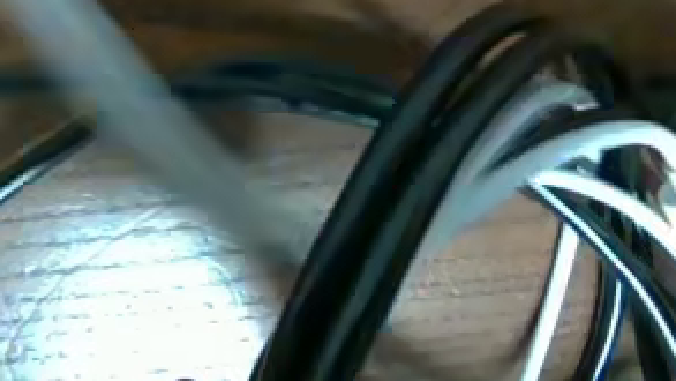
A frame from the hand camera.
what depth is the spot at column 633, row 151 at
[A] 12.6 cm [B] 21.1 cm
[A]

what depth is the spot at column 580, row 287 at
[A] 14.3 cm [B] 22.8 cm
[A]

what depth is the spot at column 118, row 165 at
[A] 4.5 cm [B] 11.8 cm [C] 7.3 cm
[B]

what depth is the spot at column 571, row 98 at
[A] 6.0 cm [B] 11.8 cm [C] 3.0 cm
[B]

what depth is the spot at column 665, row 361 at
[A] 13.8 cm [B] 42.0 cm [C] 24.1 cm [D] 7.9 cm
[A]

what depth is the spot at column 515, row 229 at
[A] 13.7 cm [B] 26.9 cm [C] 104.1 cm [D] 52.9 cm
[A]

